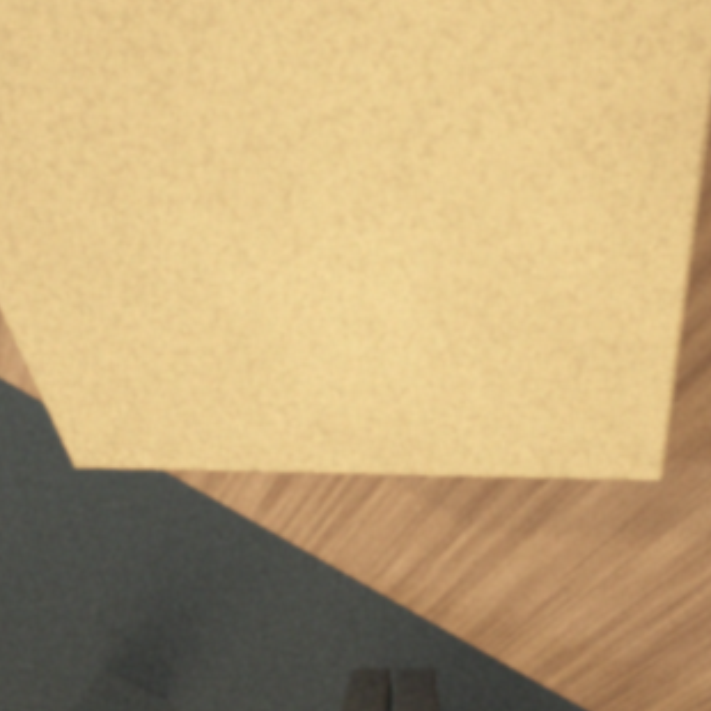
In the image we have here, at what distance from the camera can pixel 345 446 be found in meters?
0.131

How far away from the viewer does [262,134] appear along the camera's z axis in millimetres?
110

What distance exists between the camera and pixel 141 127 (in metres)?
0.114

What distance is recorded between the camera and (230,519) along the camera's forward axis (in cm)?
129.1

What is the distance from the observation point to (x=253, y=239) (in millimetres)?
117

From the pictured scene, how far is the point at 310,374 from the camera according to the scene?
12.6cm

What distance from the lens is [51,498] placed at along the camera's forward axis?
1379 millimetres

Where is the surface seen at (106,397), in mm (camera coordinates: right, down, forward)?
(-48, 9, 140)

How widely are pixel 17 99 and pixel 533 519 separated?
156mm

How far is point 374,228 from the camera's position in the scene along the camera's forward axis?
11.1cm

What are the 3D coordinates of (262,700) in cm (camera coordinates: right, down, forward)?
(-22.2, 81.8, 154.2)
